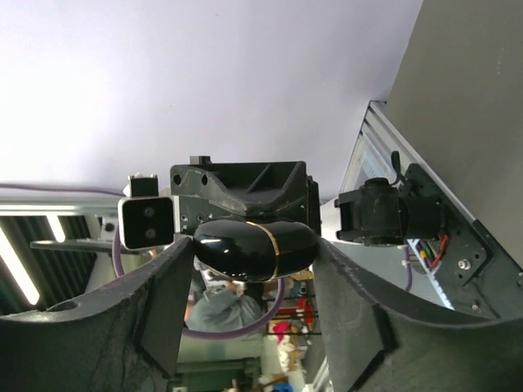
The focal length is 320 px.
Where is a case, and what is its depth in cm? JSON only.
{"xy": [255, 247], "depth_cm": 12.1}
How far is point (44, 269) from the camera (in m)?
3.284
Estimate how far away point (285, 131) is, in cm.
70.0
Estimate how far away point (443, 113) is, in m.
0.462
